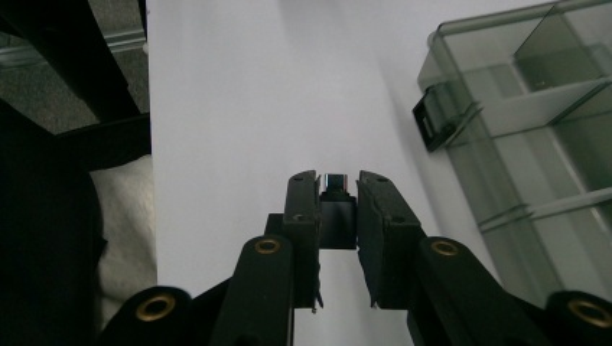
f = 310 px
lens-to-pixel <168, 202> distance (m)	0.172
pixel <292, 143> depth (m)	0.182
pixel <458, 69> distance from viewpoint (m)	0.147
